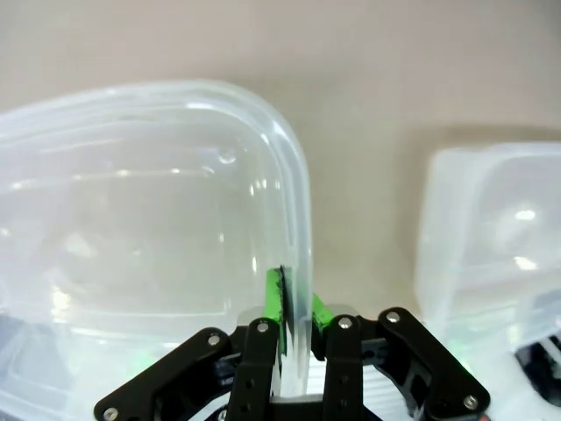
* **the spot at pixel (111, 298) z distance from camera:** 11.1 in.
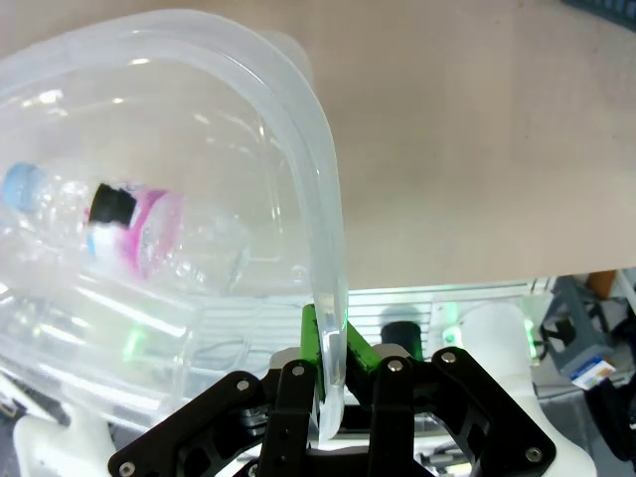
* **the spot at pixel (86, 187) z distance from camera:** 9.7 in.
